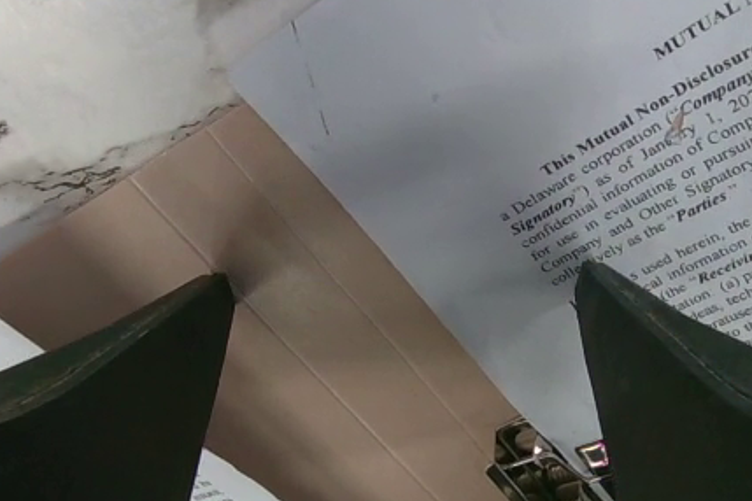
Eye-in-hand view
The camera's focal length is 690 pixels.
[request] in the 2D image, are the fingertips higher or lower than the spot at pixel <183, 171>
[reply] In the 2D image, the fingertips appear lower than the spot at pixel <183, 171>.
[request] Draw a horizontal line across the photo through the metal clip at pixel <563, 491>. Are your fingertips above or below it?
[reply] In the photo, the fingertips are above the metal clip at pixel <563, 491>.
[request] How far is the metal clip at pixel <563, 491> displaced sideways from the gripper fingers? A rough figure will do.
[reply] Probably 4 cm right.
